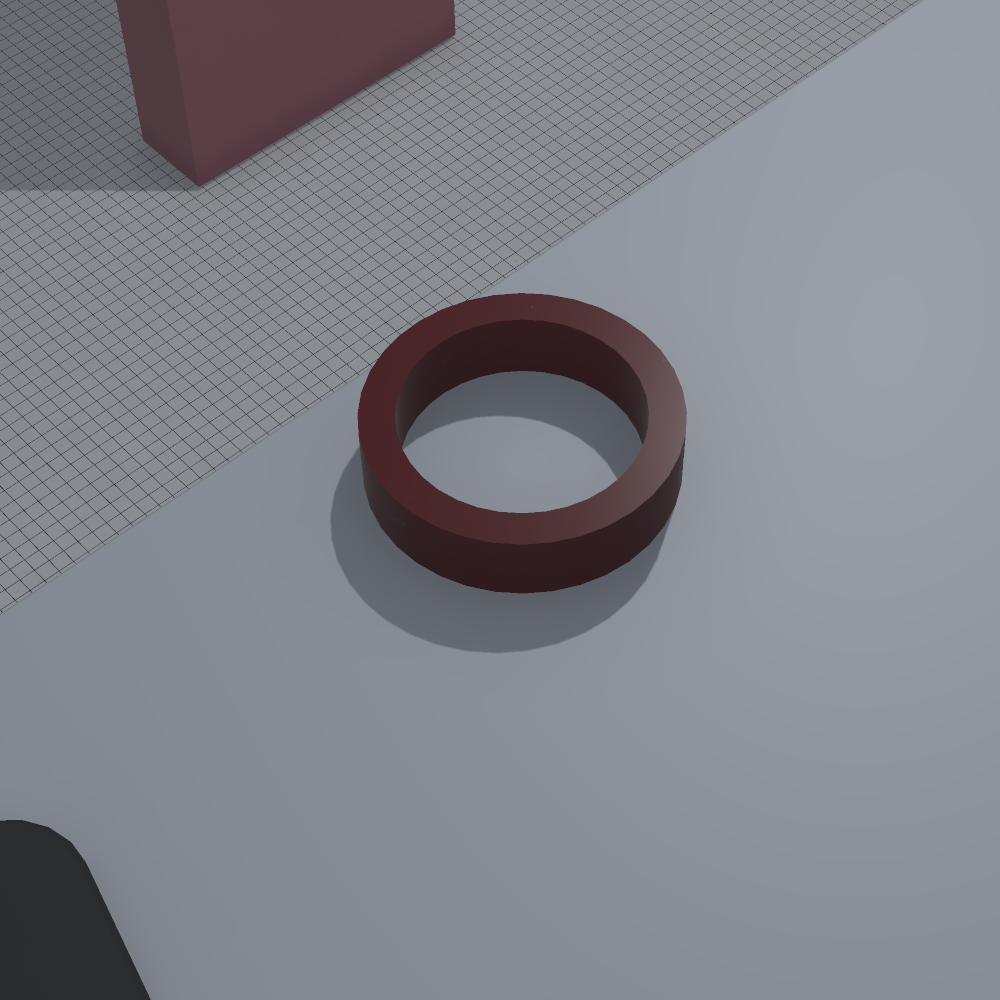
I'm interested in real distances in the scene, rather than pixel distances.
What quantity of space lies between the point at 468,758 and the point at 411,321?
969mm

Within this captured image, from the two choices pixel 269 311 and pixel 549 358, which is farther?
pixel 269 311

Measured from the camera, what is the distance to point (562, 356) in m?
0.67

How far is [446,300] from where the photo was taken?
5.081 ft

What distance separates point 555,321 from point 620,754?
0.14 metres

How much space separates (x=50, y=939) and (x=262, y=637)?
11.1 centimetres

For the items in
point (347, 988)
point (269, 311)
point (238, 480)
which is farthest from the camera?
point (269, 311)

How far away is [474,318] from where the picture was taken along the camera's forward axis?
660mm

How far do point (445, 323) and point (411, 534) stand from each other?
2.95 inches

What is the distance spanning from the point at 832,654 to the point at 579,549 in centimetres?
7.9

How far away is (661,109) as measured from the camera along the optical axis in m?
1.67

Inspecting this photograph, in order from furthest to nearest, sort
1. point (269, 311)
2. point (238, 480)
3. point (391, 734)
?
1. point (269, 311)
2. point (238, 480)
3. point (391, 734)

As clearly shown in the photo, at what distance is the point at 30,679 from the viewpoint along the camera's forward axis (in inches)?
23.93

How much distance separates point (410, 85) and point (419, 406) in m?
1.07

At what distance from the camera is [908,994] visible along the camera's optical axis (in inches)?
21.44

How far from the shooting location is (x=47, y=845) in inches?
22.18

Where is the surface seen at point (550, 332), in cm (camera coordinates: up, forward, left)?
(5.2, 66.2, -1.6)

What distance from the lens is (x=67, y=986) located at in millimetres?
538

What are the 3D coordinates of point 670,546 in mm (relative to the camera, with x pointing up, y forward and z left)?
(-14, 634, -51)

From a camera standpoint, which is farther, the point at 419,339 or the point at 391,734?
the point at 419,339

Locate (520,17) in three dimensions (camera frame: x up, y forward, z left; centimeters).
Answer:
(39.6, 174.4, -1.7)

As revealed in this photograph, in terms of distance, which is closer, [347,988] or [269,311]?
[347,988]

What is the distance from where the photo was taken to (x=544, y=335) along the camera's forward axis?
0.66 meters
